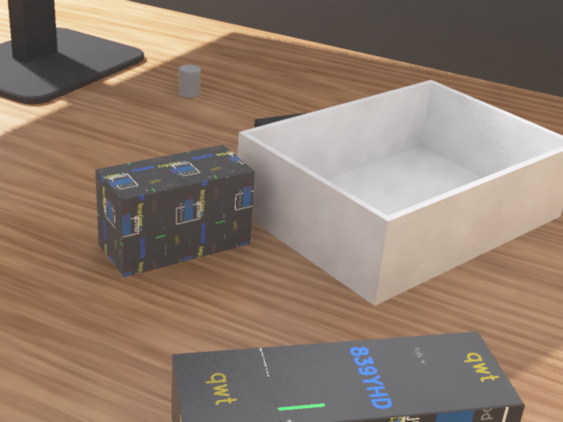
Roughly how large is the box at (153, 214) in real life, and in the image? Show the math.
Actual size ≈ 13.3 cm
Edge pixels: (97, 225), (253, 195)
Size in pixels = √((253 - 97)² + (225 - 195)²) = 159 px
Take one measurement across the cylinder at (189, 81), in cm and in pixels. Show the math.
Actual size ≈ 4.0 cm
Edge pixels: (189, 64), (189, 98)
Size in pixels = 98 - 64 = 34 px
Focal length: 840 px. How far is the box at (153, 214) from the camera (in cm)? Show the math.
Depth = focal length × actual size / size in pixels = 840 × 13.3 / 159 = 70.3 cm
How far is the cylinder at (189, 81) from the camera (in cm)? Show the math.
Depth = focal length × actual size / size in pixels = 840 × 4.0 / 34 = 98.8 cm
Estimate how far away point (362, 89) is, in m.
1.086
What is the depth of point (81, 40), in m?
1.139
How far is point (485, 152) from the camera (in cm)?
86.9
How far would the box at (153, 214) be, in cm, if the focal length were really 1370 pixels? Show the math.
Depth = focal length × actual size / size in pixels = 1370 × 13.3 / 159 = 114.6 cm
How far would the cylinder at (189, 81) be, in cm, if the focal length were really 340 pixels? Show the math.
Depth = focal length × actual size / size in pixels = 340 × 4.0 / 34 = 40.0 cm
